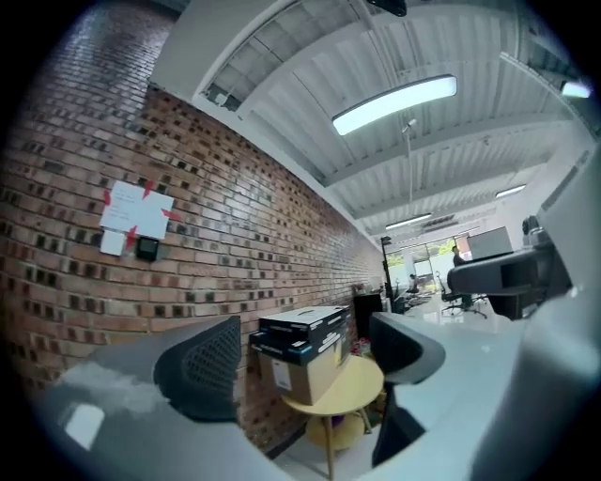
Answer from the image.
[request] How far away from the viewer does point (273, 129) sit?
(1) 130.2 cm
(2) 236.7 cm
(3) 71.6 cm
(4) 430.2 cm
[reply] (1) 130.2 cm
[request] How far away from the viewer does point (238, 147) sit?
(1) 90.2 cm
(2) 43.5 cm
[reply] (1) 90.2 cm
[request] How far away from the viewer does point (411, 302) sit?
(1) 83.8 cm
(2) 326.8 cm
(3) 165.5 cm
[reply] (2) 326.8 cm
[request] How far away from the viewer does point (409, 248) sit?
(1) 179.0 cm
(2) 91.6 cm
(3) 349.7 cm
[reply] (3) 349.7 cm
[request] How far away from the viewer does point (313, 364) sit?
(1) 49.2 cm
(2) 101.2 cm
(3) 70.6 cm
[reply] (1) 49.2 cm
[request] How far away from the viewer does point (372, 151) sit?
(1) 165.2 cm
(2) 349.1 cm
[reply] (1) 165.2 cm
